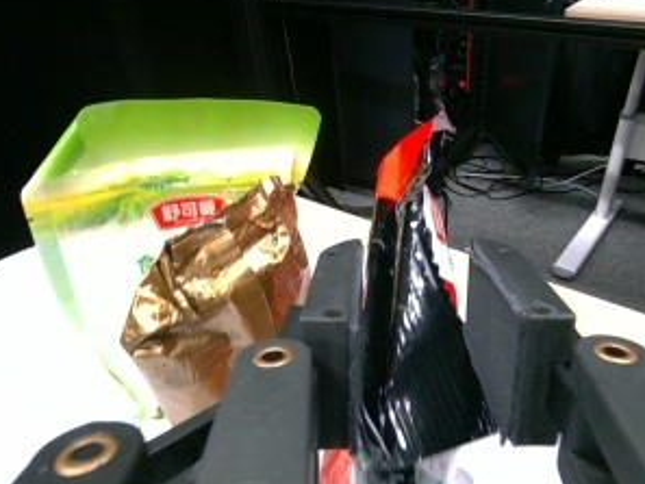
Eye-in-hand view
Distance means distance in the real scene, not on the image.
<question>What distance separates the spot at pixel column 137, row 272 from the spot at pixel column 509, row 157?</question>
<answer>178.3 centimeters</answer>
<question>Estimate the distance between the camera and the spot at pixel column 100, row 335.</question>
<answer>28.3 centimeters</answer>
<question>If I'm looking through this camera, how far away is the spot at pixel column 539, row 467?</question>
<answer>26.9 centimeters</answer>
<question>What's the camera's distance to the spot at pixel column 16, row 309?</question>
<answer>45.5 centimeters</answer>
<question>For the log: distance between the spot at pixel column 363, row 14 and the spot at pixel column 16, row 309?</question>
<answer>97.7 centimeters</answer>
<question>If I'm looking through this camera, how far away is the spot at pixel column 344, row 387?</question>
<answer>7.6 centimeters</answer>
